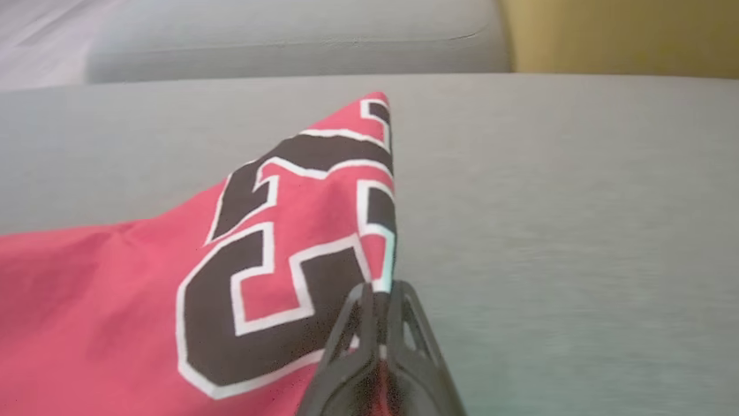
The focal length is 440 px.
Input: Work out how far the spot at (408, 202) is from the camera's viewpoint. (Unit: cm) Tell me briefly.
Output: The scene depth at the spot at (408, 202) is 23.2 centimetres.
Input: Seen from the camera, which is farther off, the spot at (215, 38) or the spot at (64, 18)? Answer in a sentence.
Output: Depth comparison of the spot at (215, 38) and the spot at (64, 18): the farther is the spot at (64, 18).
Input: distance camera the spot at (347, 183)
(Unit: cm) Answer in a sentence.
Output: The distance from the camera to the spot at (347, 183) comes out to 11.4 centimetres.
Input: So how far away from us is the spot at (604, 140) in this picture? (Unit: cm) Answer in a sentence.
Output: From the lens, the spot at (604, 140) is about 26.9 centimetres away.
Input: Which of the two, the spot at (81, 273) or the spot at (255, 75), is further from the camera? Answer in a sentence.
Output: Between the spot at (255, 75) and the spot at (81, 273), the one that lies farther from the camera is the spot at (255, 75).
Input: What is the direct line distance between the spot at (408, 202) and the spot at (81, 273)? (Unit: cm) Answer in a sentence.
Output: Measured point to point, the spot at (408, 202) and the spot at (81, 273) are 14.8 centimetres apart.
